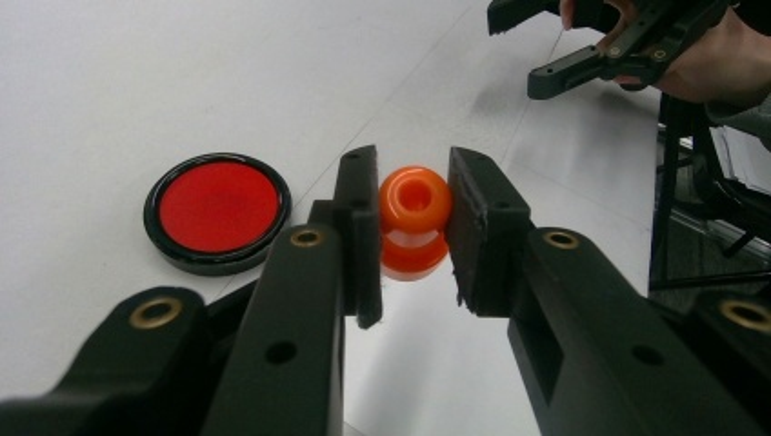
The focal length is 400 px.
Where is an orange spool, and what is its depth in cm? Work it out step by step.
Position in the image: (415, 197)
Edge pixels: (415, 166), (415, 278)
Apparent span = 278 − 166 = 112 px
Real span ≈ 3.3 cm
Depth = focal length × real span ÷ apparent span = 400 × 3.3 ÷ 112 = 11.8 cm
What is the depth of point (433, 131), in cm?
27.5
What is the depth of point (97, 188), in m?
0.201
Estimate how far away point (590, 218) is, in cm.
25.5
